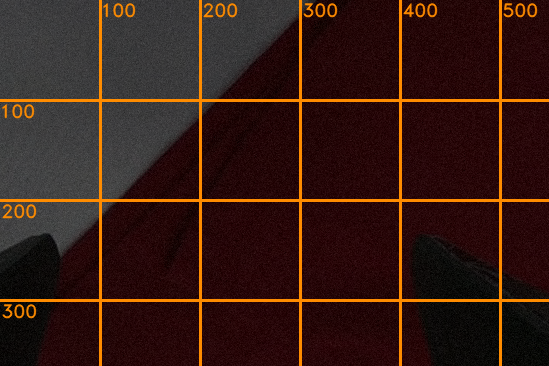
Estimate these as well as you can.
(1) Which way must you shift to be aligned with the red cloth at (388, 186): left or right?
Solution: right
